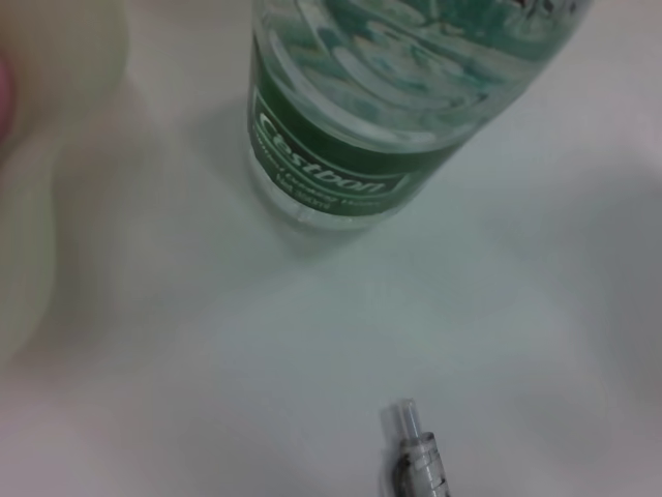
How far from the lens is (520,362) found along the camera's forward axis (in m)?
0.21

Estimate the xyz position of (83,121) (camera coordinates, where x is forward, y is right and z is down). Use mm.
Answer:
(204, -77, -42)

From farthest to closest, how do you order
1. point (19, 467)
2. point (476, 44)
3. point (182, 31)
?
point (182, 31) > point (19, 467) > point (476, 44)

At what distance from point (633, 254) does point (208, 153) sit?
0.15 meters

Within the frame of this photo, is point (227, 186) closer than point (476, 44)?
No

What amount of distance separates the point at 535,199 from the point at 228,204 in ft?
0.35

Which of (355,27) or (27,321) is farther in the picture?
(27,321)

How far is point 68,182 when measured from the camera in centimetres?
20.2

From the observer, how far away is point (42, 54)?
0.628ft

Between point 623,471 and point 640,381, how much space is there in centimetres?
3.0

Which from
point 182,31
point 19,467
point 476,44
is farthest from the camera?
point 182,31

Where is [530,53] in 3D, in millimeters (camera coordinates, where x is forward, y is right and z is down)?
(100, 32, -31)

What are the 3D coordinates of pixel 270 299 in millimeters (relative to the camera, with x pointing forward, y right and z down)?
(204, -17, 16)

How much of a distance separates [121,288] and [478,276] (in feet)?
0.39

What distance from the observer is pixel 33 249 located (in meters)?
0.19

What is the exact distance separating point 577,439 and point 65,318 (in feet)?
0.55

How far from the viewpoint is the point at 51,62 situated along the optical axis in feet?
0.63

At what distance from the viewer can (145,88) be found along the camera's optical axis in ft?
0.69

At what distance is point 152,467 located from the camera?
19.0 cm

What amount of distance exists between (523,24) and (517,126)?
140 mm

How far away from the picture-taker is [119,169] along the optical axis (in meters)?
0.21

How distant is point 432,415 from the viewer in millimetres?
204

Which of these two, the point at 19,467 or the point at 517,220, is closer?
the point at 19,467
